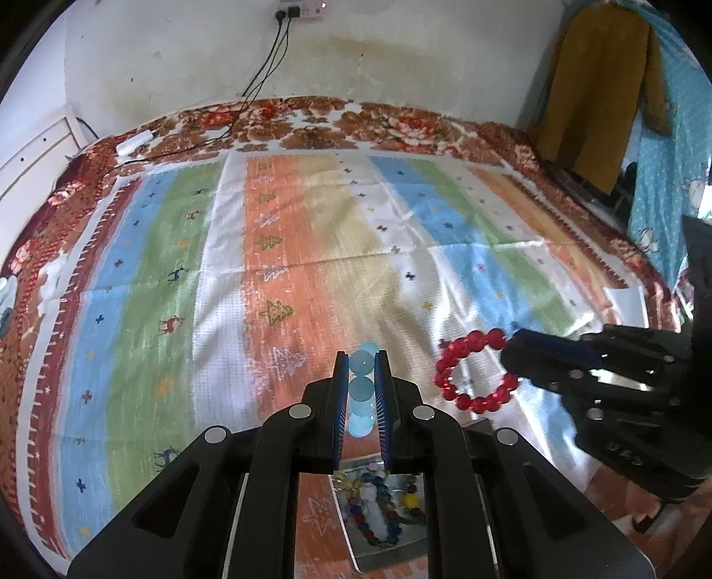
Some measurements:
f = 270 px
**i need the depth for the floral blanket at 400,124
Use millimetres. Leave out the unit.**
829

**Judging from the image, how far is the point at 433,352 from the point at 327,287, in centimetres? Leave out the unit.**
15.9

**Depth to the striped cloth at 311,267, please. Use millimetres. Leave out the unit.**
378

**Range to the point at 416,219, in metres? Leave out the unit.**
0.498

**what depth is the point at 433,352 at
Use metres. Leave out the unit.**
0.318

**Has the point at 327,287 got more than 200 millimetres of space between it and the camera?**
Yes.

